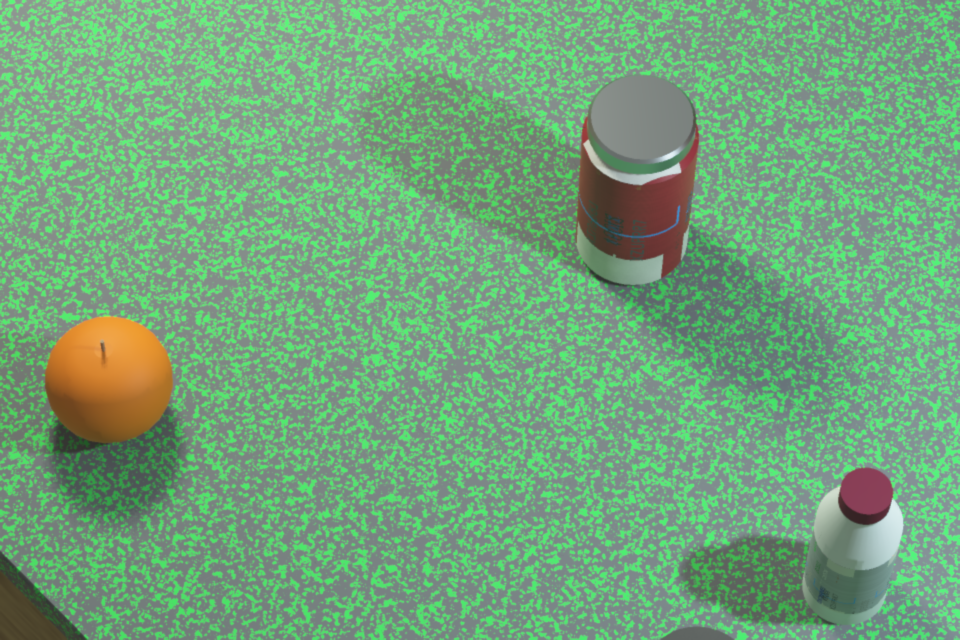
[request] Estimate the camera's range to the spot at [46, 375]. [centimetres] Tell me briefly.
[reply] 194 cm, roughly.
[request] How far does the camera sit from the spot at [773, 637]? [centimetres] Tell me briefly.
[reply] Maybe 190 cm.
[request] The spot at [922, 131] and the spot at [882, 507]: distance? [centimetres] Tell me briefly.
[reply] They're about 37 cm apart.
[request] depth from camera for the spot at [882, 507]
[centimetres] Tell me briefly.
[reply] Its depth is about 181 cm.
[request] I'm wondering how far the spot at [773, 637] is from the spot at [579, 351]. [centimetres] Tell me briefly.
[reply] roughly 23 cm
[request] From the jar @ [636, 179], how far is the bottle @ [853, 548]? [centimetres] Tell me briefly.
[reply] Around 26 cm.
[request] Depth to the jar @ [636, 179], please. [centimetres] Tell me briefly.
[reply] The depth is 193 cm.
